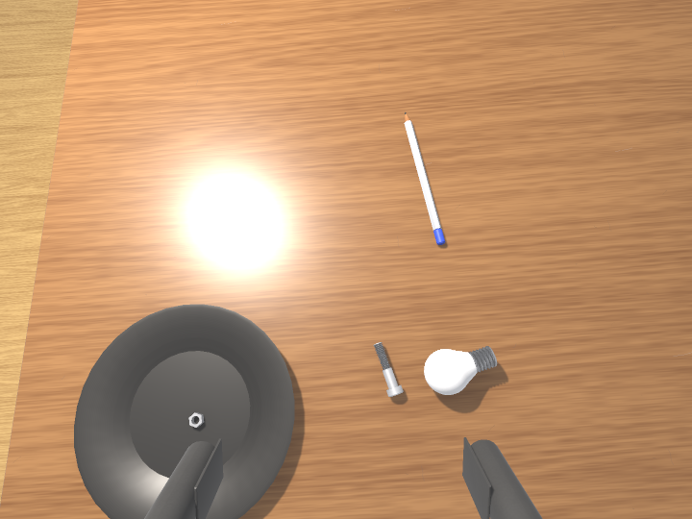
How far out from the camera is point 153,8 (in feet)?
1.518

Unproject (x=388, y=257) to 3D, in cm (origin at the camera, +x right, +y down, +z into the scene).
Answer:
(3.8, -0.2, 37.1)

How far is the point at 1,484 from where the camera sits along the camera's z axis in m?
1.062

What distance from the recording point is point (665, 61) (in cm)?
42.1

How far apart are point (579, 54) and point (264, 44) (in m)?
0.321

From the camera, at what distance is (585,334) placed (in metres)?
0.346

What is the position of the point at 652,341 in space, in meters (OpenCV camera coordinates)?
(0.248, 0.067, 0.343)

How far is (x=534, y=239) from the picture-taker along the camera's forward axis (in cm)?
37.1

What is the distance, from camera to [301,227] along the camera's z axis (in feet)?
1.254

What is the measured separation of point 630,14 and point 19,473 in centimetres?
70.0

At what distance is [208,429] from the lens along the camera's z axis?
33.1 cm

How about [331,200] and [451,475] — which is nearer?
[451,475]

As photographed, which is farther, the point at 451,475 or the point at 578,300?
the point at 578,300

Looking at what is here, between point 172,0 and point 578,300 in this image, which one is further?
point 172,0

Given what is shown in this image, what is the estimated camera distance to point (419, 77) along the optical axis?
0.425m

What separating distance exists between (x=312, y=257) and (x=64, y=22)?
1694 mm

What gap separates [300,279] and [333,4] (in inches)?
12.05
